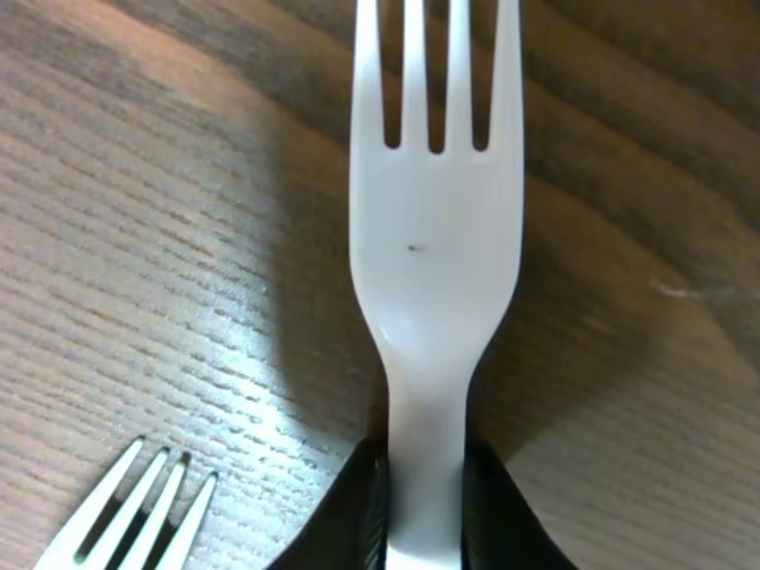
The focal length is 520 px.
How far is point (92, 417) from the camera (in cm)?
9.6
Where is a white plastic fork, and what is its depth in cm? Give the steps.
Pixel: (437, 203)
Endpoints: (355, 285), (513, 285)
Size in the image = 513 − 355 = 158 px
Physical size ≈ 2.5 cm
Distance = focal length × physical size ÷ size in the image = 520 × 2.5 ÷ 158 = 8.2 cm
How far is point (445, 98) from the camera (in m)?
0.073
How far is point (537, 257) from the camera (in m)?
0.082
